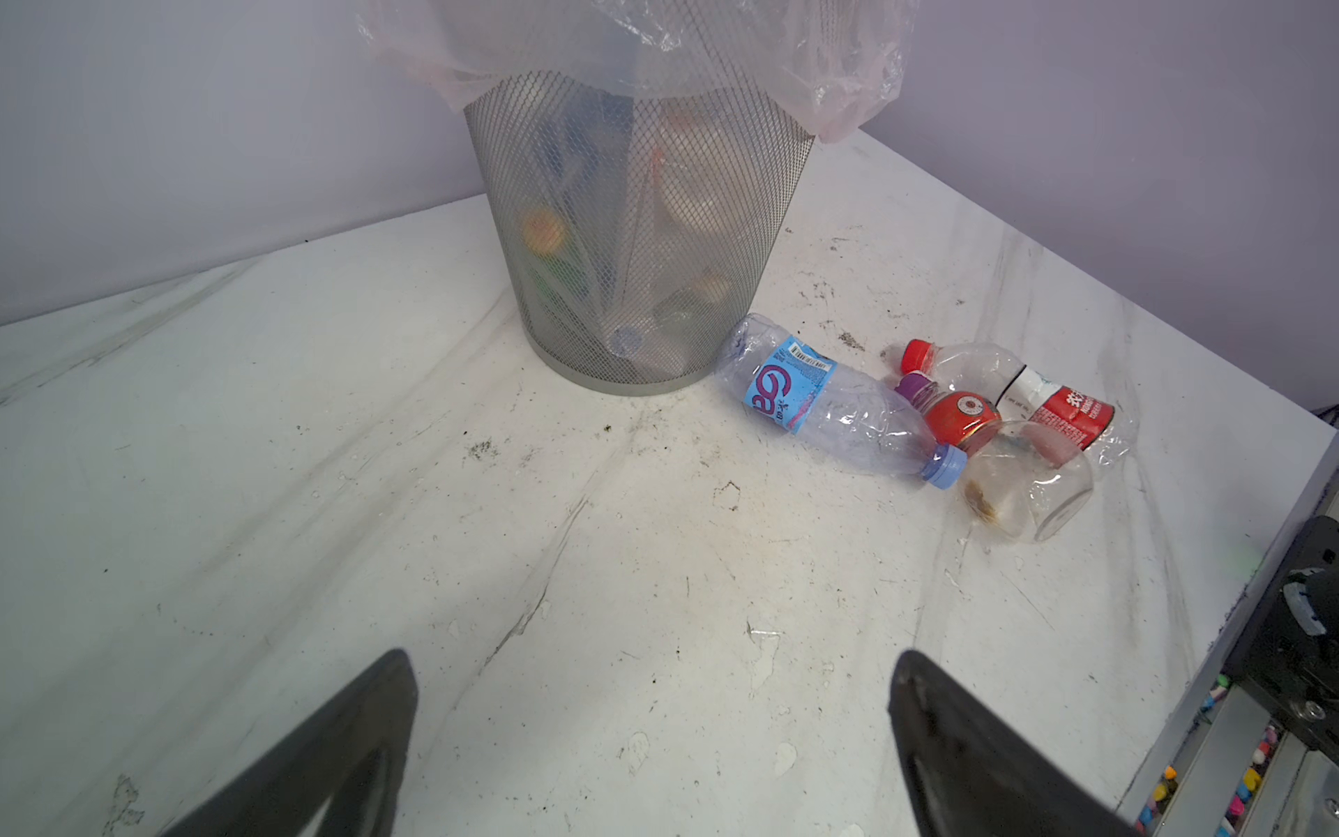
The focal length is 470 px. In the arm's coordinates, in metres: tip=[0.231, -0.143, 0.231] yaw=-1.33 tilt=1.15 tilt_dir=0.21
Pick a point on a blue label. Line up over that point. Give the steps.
Blue label: pixel (788, 385)
Spot straight below the gripper: (624, 771)
Offset right in the image ≈ 0.115 m
Offset up in the image ≈ 0.222 m
Image right, in the arm's axes = (cos(yaw), sin(yaw)) = (cos(-1.33), sin(-1.33)) = (0.238, -0.971)
Image up, in the arm's axes = (-sin(yaw), cos(yaw)) = (0.971, 0.238)
Move = offset right × image right + offset up × image up = 0.115 × (0.238, -0.971) + 0.222 × (0.971, 0.238) = (0.243, -0.059) m
Goal = tip + move = (0.231, -0.143) + (0.243, -0.059) = (0.474, -0.202) m
Length of the move = √(0.243² + (-0.059)²) = 0.250 m
Lined up before moving (within 0.02 m)? 0.250 ≥ 0.02, so no
